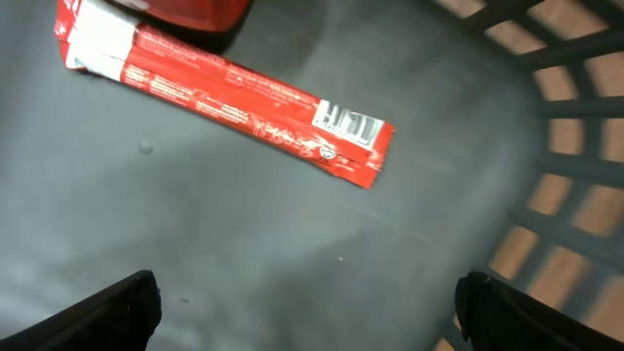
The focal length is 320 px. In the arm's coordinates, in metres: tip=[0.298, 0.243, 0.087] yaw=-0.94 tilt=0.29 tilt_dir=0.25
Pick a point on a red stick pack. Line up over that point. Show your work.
Red stick pack: pixel (113, 47)
Going straight down, the gripper lands at: (296, 216)
Gap right in the image ≈ -0.076 m
Gap up in the image ≈ 0.079 m
Image right, in the arm's axes = (cos(yaw), sin(yaw)) = (cos(-0.94), sin(-0.94)) = (0.590, -0.808)
Image up, in the arm's axes = (-sin(yaw), cos(yaw)) = (0.808, 0.590)
Move = gap right * image right + gap up * image up = -0.076 * (0.590, -0.808) + 0.079 * (0.808, 0.590) = (0.019, 0.108) m
New position = tip + move = (0.298, 0.243) + (0.019, 0.108) = (0.317, 0.351) m
Length of the move = sqrt(0.019^2 + 0.108^2) = 0.110 m
Lined up before moving (within 0.02 m)? 0.110 >= 0.02, so no
